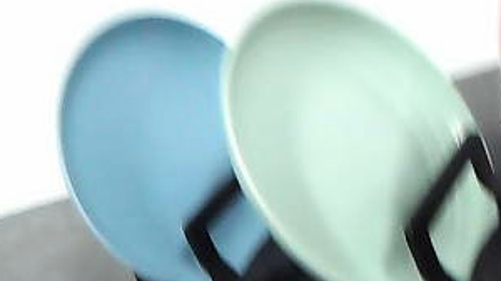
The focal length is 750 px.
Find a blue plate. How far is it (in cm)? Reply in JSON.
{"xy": [142, 143], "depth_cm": 54.4}
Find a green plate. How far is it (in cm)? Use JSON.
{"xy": [343, 121], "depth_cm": 47.8}
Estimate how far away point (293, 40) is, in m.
0.47
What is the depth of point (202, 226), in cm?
50.8
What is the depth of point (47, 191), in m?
0.88
